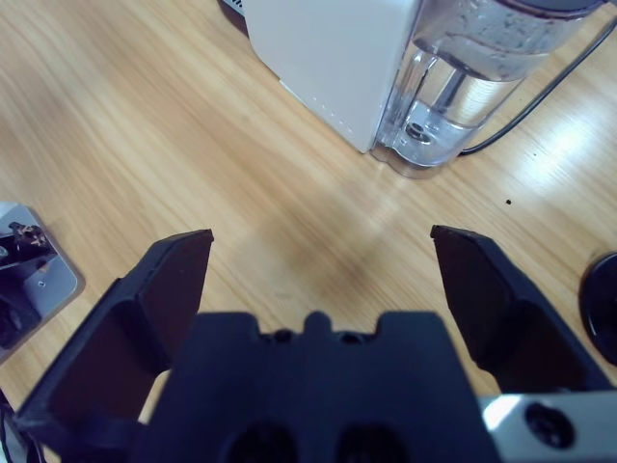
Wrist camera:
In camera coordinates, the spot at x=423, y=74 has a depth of 182 millimetres.
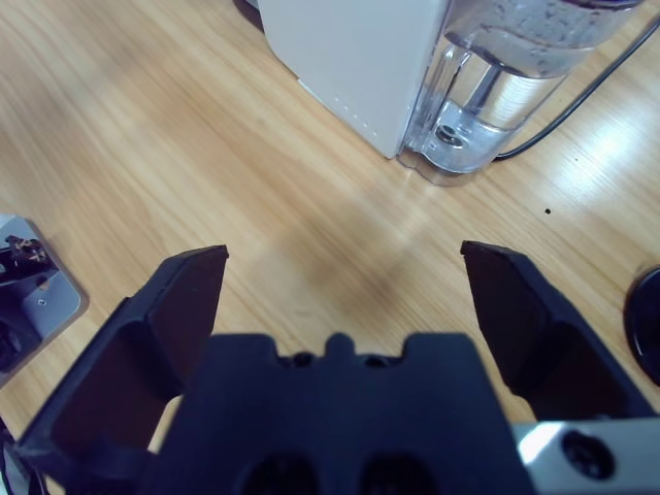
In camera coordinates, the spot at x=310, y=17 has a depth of 220 millimetres.
